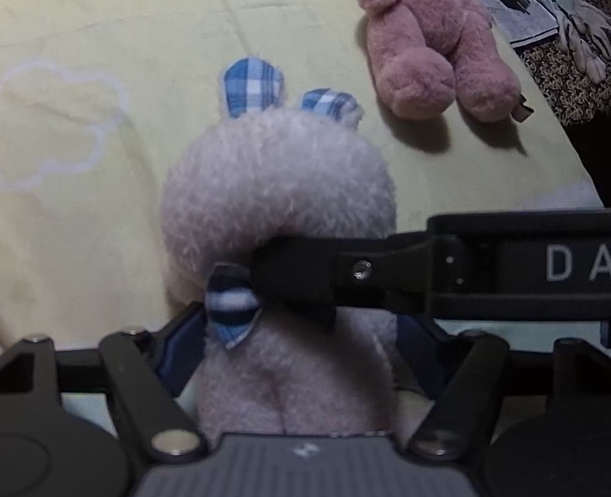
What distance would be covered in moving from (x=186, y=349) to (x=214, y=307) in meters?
0.015

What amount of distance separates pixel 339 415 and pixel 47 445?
88mm

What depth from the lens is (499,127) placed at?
0.265 metres

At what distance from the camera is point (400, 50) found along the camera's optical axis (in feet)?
0.740

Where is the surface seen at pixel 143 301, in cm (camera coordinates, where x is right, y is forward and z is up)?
(-6.6, 17.7, -2.3)

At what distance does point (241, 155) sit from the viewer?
0.408ft

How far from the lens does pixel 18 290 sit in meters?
0.161

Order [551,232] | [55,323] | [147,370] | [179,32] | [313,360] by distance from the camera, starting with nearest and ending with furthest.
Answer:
[551,232]
[147,370]
[313,360]
[55,323]
[179,32]

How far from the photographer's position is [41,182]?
18.0 centimetres

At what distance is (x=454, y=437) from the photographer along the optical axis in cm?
6.4

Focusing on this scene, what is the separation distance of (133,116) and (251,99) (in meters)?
0.066

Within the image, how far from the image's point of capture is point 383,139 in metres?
0.236

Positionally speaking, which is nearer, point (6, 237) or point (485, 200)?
point (6, 237)

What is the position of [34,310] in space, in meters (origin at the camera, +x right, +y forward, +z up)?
(-0.112, 0.161, -0.028)

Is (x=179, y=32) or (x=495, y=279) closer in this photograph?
(x=495, y=279)

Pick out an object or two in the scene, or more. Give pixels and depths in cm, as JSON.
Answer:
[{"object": "pink plush bear", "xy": [421, 24], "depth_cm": 23.6}]

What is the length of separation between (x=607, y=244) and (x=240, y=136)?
0.101 meters

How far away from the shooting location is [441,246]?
0.252 ft
